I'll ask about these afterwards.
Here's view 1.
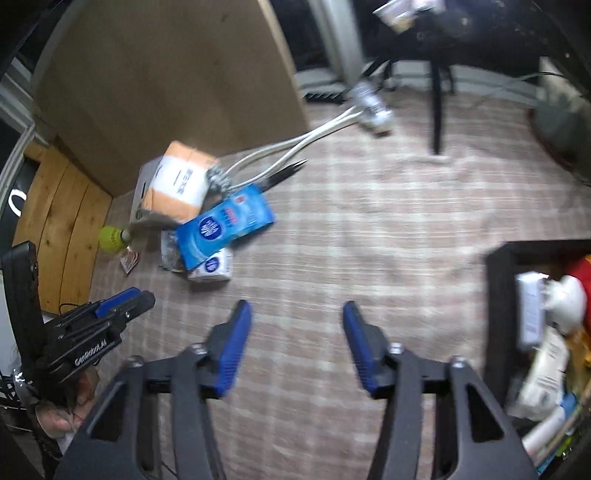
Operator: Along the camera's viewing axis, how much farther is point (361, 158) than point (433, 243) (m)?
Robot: ~0.057 metres
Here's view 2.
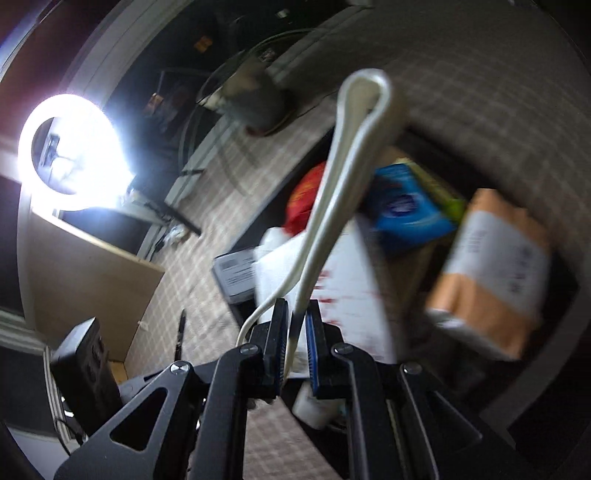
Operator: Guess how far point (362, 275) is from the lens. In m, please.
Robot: ~0.152 metres
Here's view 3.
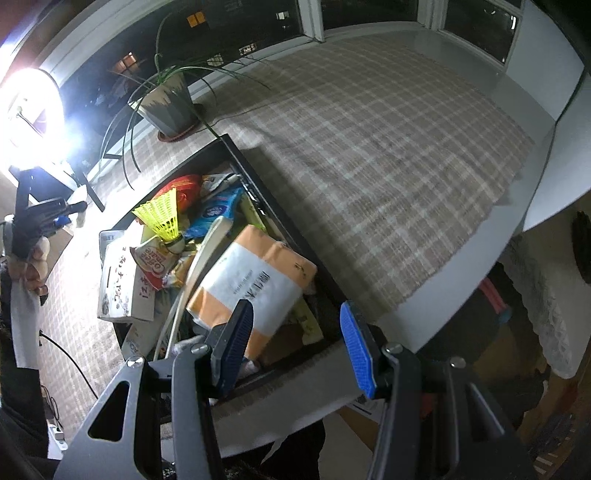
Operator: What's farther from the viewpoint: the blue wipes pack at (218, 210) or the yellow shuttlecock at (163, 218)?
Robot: the blue wipes pack
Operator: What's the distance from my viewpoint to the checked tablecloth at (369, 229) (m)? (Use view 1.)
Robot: ~0.231 metres
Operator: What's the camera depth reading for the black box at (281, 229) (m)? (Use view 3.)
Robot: ~0.284 metres
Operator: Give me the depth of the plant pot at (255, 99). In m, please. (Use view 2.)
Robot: ~0.336 metres
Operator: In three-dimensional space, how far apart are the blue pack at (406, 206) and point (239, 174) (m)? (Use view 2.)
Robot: ~0.325 metres
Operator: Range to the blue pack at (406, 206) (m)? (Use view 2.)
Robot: ~0.190 metres
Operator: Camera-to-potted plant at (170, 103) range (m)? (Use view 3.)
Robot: ~0.341 metres
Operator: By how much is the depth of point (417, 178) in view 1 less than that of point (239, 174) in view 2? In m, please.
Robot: 0.186 metres
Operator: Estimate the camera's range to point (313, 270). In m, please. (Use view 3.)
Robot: ~0.216 metres
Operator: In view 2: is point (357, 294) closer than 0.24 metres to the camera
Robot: yes
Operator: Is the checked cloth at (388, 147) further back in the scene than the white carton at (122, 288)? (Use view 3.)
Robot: yes
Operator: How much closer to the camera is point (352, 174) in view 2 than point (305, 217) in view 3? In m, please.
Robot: 0.247 metres
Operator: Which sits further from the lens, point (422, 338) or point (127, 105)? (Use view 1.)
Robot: point (127, 105)
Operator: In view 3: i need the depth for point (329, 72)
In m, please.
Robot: ~0.427 metres
